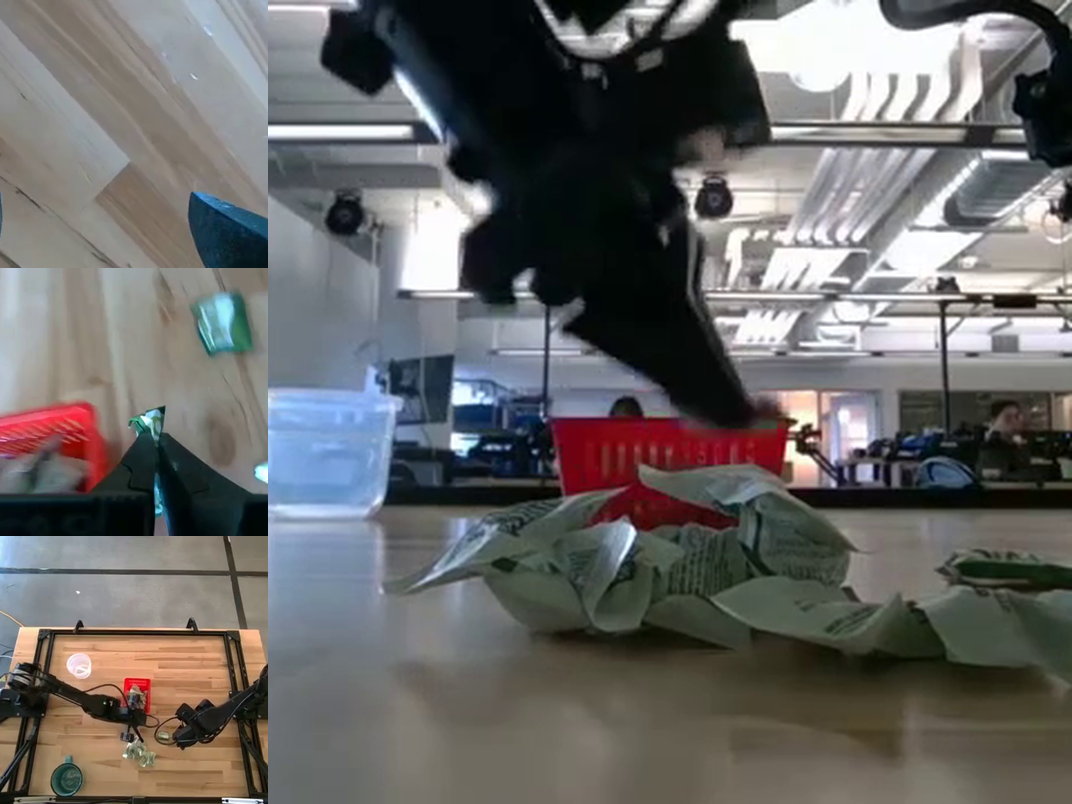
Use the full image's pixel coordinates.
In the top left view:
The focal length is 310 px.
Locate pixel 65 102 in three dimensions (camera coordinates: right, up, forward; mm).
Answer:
(-38, 18, 173)

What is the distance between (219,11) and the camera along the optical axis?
0.208 meters

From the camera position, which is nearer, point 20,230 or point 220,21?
point 20,230

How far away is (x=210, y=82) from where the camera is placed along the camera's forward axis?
0.206 metres

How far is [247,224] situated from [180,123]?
0.385 ft

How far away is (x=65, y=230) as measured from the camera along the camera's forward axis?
6.82 inches

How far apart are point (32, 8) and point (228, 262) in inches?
5.91

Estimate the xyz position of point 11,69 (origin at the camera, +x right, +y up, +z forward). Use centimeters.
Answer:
(-6.5, 3.5, 16.1)

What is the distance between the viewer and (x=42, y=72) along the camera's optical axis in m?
0.167

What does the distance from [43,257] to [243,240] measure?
0.122m

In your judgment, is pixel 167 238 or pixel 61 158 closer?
pixel 61 158

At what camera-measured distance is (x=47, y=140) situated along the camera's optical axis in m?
0.169

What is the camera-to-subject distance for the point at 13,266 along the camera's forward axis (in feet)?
0.531

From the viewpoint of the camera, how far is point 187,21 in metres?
0.200

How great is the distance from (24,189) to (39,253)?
0.038 meters

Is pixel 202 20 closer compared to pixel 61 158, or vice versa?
pixel 61 158

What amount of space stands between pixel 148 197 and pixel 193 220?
0.084 meters

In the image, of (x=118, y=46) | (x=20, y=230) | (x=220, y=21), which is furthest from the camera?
(x=220, y=21)

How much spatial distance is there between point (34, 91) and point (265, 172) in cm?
15.6

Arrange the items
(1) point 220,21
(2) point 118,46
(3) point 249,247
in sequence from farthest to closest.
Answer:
(1) point 220,21, (2) point 118,46, (3) point 249,247

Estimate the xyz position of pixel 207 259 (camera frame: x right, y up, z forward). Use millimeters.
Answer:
(22, -38, 100)

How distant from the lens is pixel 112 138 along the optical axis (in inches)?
7.21

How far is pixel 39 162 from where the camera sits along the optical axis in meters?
0.168
